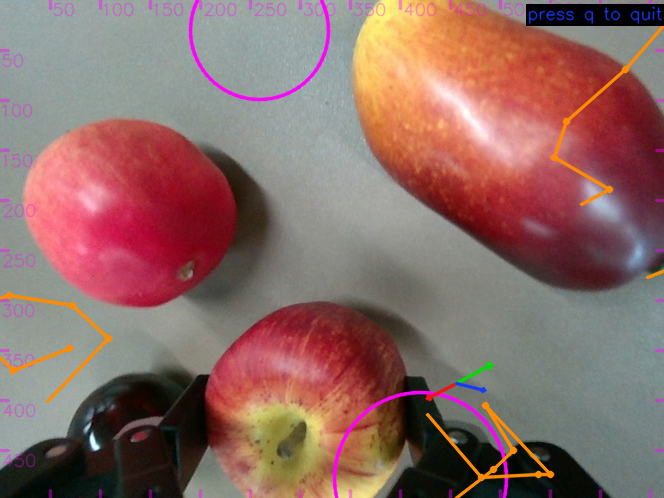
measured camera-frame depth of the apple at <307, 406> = 0.123m.
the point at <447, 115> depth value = 0.116m.
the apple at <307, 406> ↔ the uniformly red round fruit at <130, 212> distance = 0.089m.
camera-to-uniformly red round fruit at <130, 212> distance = 0.139m.
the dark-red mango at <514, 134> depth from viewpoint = 0.108m.
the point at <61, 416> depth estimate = 0.256m.
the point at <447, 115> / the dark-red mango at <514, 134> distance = 0.019m.
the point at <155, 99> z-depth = 0.205m.
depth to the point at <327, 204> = 0.185m.
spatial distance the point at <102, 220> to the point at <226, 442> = 0.087m.
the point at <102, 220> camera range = 0.138m.
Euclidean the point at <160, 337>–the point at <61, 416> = 0.102m.
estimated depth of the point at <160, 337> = 0.223m.
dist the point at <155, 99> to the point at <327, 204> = 0.107m.
